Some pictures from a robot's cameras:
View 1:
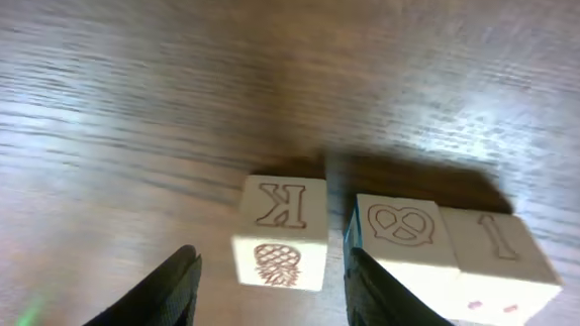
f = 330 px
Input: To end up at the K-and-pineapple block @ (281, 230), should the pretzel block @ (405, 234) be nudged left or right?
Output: left
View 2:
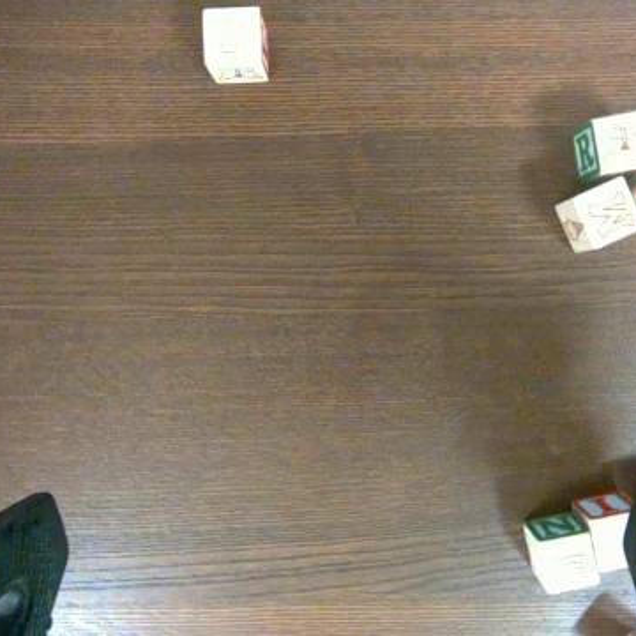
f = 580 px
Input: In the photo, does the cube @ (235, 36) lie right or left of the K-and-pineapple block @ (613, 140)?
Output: left
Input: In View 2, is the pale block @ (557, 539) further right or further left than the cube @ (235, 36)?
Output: right
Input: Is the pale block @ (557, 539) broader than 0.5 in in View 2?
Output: yes
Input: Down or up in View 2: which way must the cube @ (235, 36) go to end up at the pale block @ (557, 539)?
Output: down
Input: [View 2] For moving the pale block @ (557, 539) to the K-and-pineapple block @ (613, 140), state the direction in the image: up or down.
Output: up
